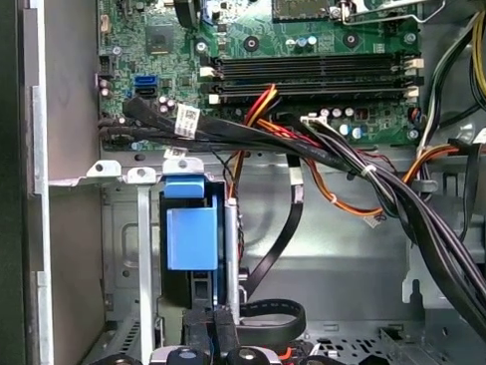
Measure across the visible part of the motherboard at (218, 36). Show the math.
Real size ≈ 24.3 cm
Edges: (99, 36), (418, 36)
Size in pixels = 418 - 99 = 319 px
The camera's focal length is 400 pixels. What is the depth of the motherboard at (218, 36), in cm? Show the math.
Depth = focal length × real size / size in pixels = 400 × 24.3 / 319 = 30.5 cm
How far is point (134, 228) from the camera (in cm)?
32.4
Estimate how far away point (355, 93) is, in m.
0.27
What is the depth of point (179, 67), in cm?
30.7
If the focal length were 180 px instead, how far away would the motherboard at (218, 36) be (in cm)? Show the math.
Depth = focal length × real size / size in pixels = 180 × 24.3 / 319 = 13.7 cm
